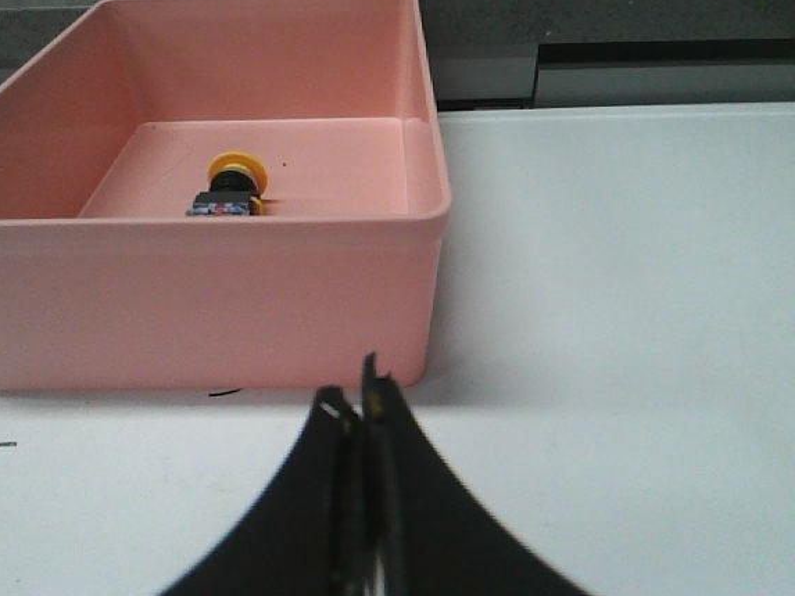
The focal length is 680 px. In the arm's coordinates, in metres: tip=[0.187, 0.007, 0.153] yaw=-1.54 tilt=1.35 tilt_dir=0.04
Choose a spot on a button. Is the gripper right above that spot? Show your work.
Button: at (229, 189)
Spot straight below the gripper: below the picture
Offset right in the picture ≈ -0.084 m
Offset up in the picture ≈ 0.294 m
Picture right, in the arm's axes = (cos(yaw), sin(yaw)) = (cos(-1.54), sin(-1.54)) = (0.031, -1.000)
Picture up, in the arm's axes = (-sin(yaw), cos(yaw)) = (1.000, 0.031)
Move = offset right * picture right + offset up * picture up = -0.084 * (0.031, -1.000) + 0.294 * (1.000, 0.031) = (0.291, 0.093) m
Goal = tip + move = (0.187, 0.007) + (0.291, 0.093) = (0.478, 0.100) m
Length of the move = sqrt(0.291^2 + 0.093^2) = 0.305 m
Lined up (within 0.02 m)? 0.305 >= 0.02, so no
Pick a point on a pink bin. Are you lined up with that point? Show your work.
Pink bin: at (185, 287)
Spot straight below the gripper: below the picture
Offset right in the picture ≈ -0.075 m
Offset up in the picture ≈ 0.148 m
Picture right, in the arm's axes = (cos(yaw), sin(yaw)) = (cos(-1.54), sin(-1.54)) = (0.031, -1.000)
Picture up, in the arm's axes = (-sin(yaw), cos(yaw)) = (1.000, 0.031)
Move = offset right * picture right + offset up * picture up = -0.075 * (0.031, -1.000) + 0.148 * (1.000, 0.031) = (0.146, 0.080) m
Goal = tip + move = (0.187, 0.007) + (0.146, 0.080) = (0.333, 0.087) m
Length of the move = sqrt(0.146^2 + 0.080^2) = 0.166 m
Lined up (within 0.02 m)? 0.166 >= 0.02, so no
